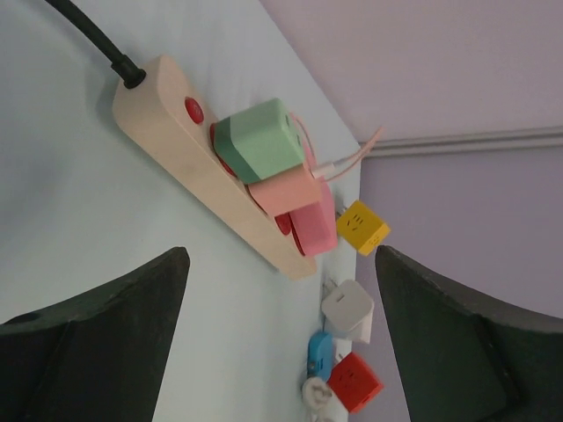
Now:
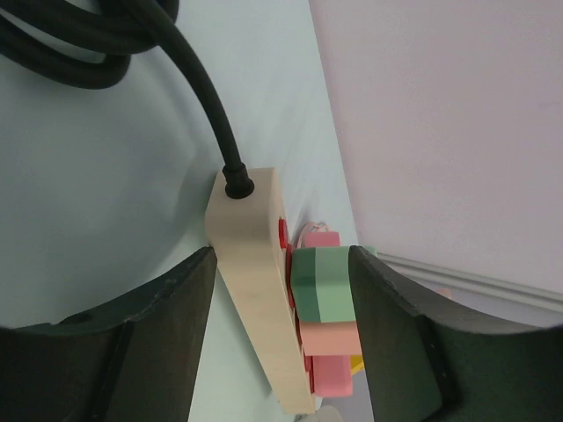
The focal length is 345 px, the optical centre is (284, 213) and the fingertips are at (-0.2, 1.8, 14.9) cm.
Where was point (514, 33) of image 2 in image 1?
out of view
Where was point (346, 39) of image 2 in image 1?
out of view
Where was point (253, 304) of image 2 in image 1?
[196, 178]
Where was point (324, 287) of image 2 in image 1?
[242, 144]
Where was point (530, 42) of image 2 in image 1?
out of view
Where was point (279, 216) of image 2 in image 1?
[185, 96]
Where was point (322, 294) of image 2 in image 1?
[244, 152]
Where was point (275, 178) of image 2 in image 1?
[167, 61]
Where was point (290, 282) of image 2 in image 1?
[216, 151]
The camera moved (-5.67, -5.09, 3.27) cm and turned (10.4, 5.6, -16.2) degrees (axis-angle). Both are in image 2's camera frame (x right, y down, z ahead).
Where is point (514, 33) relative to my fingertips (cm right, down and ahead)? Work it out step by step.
Match in image 1: out of view, so can't triangulate
Depth ≈ 21.4 cm
Right of the camera ≈ 14.4 cm
Down from the camera ≈ -11.3 cm
From the fingertips = (right, down, depth) − fingertips = (14.4, -11.3, 21.4) − (-0.2, 1.8, 14.9) = (14.6, -13.1, 6.5) cm
Between the fingers? no
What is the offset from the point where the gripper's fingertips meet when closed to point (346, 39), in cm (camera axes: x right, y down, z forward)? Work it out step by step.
Match in image 1: out of view, so can't triangulate
Depth ≈ 26.2 cm
Right of the camera ≈ 4.7 cm
Down from the camera ≈ -13.4 cm
From the fingertips = (right, down, depth) − fingertips = (4.7, -13.4, 26.2) − (-0.2, 1.8, 14.9) = (4.9, -15.2, 11.3) cm
Between the fingers? no
